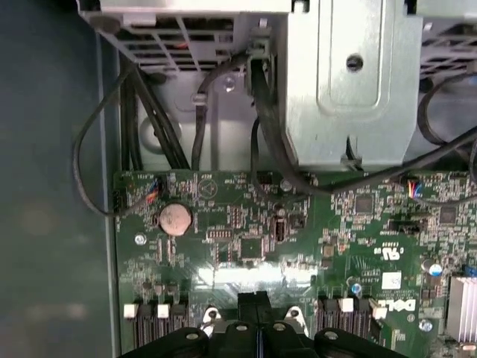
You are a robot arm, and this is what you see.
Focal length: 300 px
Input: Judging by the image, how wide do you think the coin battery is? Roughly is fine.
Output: The physical width of the coin battery comes out to 2 cm.
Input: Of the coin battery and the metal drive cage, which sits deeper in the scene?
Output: Of the coin battery and the metal drive cage, the camera is farther from the coin battery.
